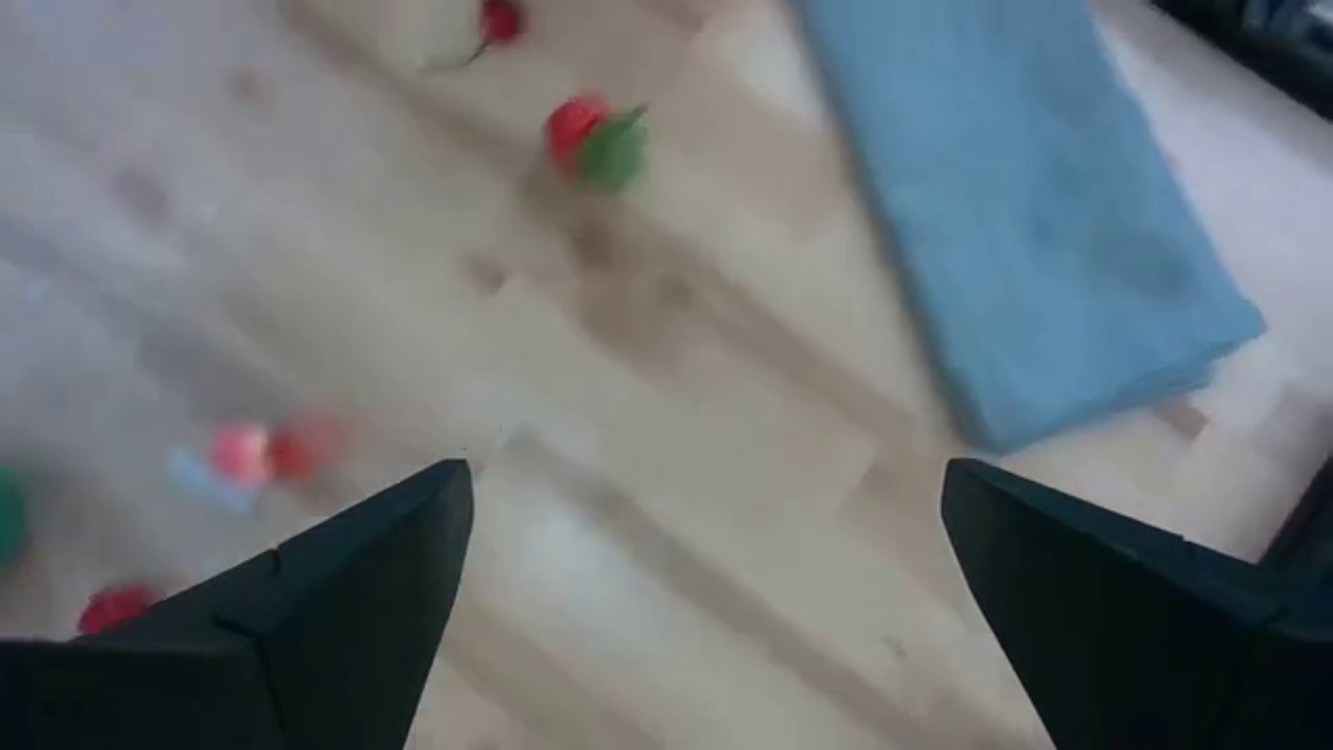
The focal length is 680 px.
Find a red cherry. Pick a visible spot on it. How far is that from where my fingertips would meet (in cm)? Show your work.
Where the fingertips would meet: at (731, 489), depth ≈ 10.9 cm
Red cherry: at (586, 111), depth ≈ 27.5 cm
Ahead = object depth − fingertip depth = 27.5 − 10.9 = 16.6 cm
Right of the fingertips ≈ -4.3 cm
Down from the fingertips ≈ -12.5 cm
Distance = √(ahead² + right² + down²) = √(16.6² + (-4.3)² + (-12.5)²) = 21.2 cm
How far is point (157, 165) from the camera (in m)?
0.31
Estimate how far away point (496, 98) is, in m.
0.31
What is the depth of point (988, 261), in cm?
28.6
